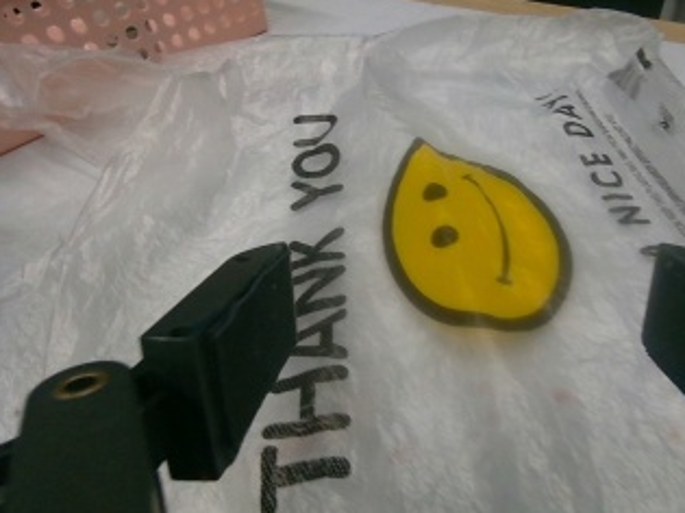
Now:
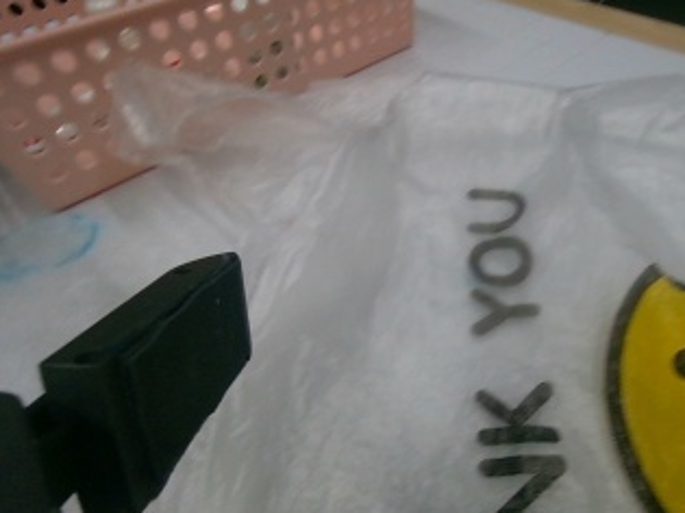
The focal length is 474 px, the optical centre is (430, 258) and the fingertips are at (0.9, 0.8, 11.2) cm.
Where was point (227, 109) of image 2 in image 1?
[83, 75]
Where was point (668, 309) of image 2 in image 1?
[426, 162]
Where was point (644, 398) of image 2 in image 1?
[404, 220]
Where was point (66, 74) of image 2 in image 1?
out of view
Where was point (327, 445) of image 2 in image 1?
[167, 285]
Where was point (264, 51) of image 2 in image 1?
[120, 35]
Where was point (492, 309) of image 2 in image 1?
[307, 192]
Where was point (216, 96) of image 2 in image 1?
[65, 58]
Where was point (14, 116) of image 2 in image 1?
out of view
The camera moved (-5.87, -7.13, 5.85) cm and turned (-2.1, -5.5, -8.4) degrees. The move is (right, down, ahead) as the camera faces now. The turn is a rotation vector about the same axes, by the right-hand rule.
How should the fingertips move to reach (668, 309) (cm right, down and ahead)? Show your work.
Match in image 1: (426, 162)
Lens distortion: small
Corrected for the turn = (426, 162) rotated by (2.1, 5.5, 8.4) degrees = (487, 147)
Shift in x = 487 - 668 = -181 px
Pixels from centre = 487 - 430 = 57 px
Depth = (focal length * move right - pixels from centre * move ahead) / shift = (474 * (-5.87) - 57 * 5.85) / (-181) = (-2782.38 - 333.45) / (-181) = -3115.83 / (-181) = 17.2 cm
Right of the camera = (x - centre x) * depth / focal length = (668 - 430) * 17.2 / 474 = 8.6 cm
Down from the camera = (y - centre y) * depth / focal length = (309 - 258) * 17.2 / 474 = 1.9 cm
Offset = (right, down, depth) - fingertips = (8.6, 1.9, 17.2) - (0.9, 0.8, 11.2) = (7.7, 1.1, 6.0) cm
Is that point where the fingertips would close? no
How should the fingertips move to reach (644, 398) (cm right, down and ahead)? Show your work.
Match in image 1: (404, 220)
Lens distortion: small
Corrected for the turn = (404, 220) rotated by (2.1, 5.5, 8.4) degrees = (456, 202)
Shift in y = 202 - 398 = -196 px
Pixels from centre = 202 - 258 = -56 px
Depth = (focal length * move down - pixels from centre * move ahead) / shift = (474 * (-7.13) - (-56) * 5.85) / (-196) = (-3379.62 - (-327.6)) / (-196) = -3052.02 / (-196) = 15.6 cm
Right of the camera = (x - centre x) * depth / focal length = (644 - 430) * 15.6 / 474 = 7.0 cm
Down from the camera = (y - centre y) * depth / focal length = (398 - 258) * 15.6 / 474 = 4.6 cm
Offset = (right, down, depth) - fingertips = (7.0, 4.6, 15.6) - (0.9, 0.8, 11.2) = (6.1, 3.8, 4.4) cm
Is that point where the fingertips would close? no
